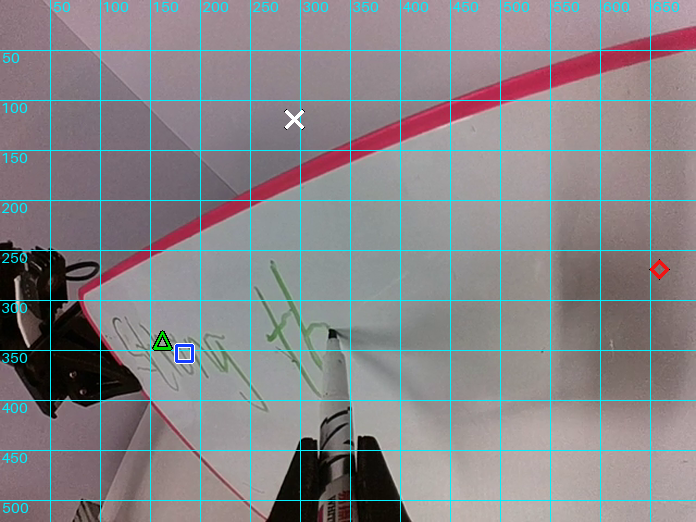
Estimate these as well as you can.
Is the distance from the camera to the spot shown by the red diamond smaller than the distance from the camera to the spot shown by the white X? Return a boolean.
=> true
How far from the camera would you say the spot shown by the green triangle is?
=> 8.3 inches
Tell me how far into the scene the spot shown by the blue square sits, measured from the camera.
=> 8.1 inches
